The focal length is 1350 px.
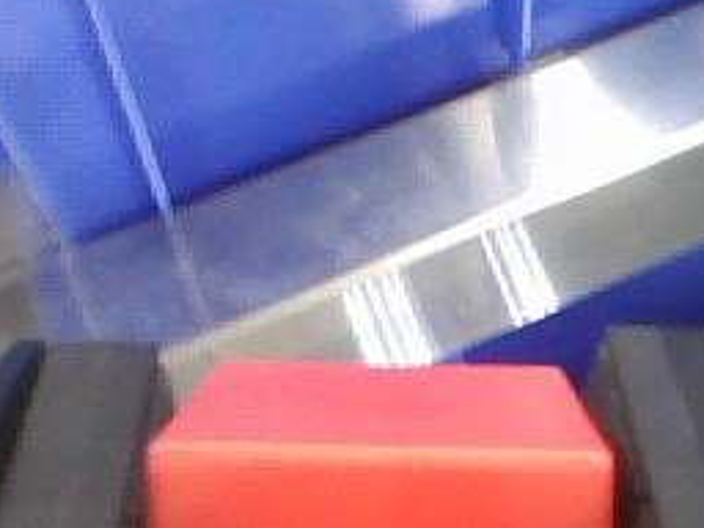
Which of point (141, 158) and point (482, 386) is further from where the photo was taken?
point (141, 158)

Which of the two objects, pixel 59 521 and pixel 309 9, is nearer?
pixel 59 521

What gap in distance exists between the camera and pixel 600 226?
34.7 centimetres

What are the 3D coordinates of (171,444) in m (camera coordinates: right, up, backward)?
(-0.013, -0.013, -0.102)

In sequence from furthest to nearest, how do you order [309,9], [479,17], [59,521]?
1. [479,17]
2. [309,9]
3. [59,521]

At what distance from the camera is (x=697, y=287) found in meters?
0.88

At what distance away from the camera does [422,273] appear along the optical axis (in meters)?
0.33

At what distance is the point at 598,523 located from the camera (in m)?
0.10

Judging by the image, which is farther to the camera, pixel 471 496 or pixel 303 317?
pixel 303 317

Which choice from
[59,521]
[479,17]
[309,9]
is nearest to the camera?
[59,521]

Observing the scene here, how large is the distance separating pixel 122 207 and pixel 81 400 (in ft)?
0.76

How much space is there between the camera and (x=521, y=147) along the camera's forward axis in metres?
0.34

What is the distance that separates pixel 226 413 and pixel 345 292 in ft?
0.70

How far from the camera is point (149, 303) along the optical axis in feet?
1.06

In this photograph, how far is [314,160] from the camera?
13.33 inches

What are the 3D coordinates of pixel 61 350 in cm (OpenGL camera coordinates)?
(-2.4, -0.7, -11.4)

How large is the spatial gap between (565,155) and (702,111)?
37 mm

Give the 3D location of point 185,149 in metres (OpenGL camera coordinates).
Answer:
(-0.040, 0.027, -0.326)

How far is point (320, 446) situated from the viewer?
0.10 m

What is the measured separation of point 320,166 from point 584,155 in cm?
6.5

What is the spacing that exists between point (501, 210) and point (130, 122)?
91mm

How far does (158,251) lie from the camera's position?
0.33m

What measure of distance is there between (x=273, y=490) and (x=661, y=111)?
254mm
